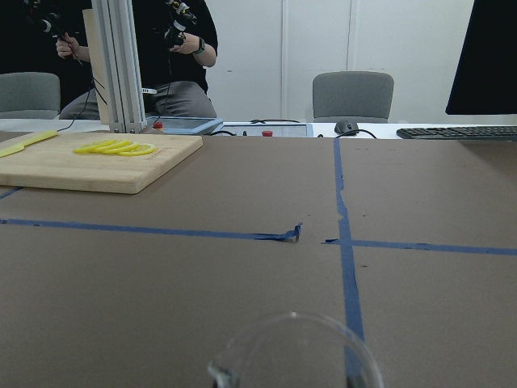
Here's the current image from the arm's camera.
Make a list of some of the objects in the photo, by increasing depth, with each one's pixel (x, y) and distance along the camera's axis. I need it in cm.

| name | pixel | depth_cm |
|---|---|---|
| wooden cutting board | [50, 163] | 50.8 |
| yellow lemon slice | [89, 148] | 55.0 |
| yellow lemon slice | [130, 146] | 55.2 |
| yellow lemon slice | [117, 144] | 55.5 |
| yellow lemon slice | [142, 149] | 55.5 |
| yellow knife | [17, 147] | 57.5 |
| black monitor | [485, 80] | 68.3 |
| gray office chair | [351, 96] | 208.9 |

